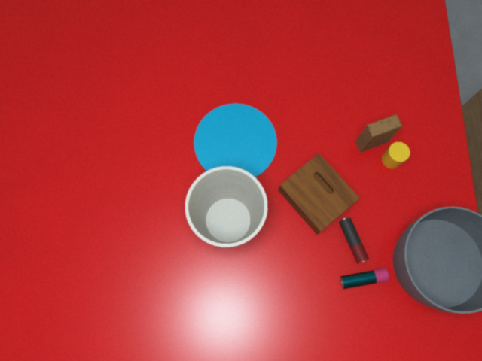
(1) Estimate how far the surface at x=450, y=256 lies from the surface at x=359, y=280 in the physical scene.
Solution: 10.6 centimetres
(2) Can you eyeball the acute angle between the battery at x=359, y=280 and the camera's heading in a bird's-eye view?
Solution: 79°
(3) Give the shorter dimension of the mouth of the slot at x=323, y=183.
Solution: 0.8 centimetres
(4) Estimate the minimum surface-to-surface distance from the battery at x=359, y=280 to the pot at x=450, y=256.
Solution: 0.9 centimetres
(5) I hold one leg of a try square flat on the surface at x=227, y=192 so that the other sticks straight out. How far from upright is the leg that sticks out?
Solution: 81°
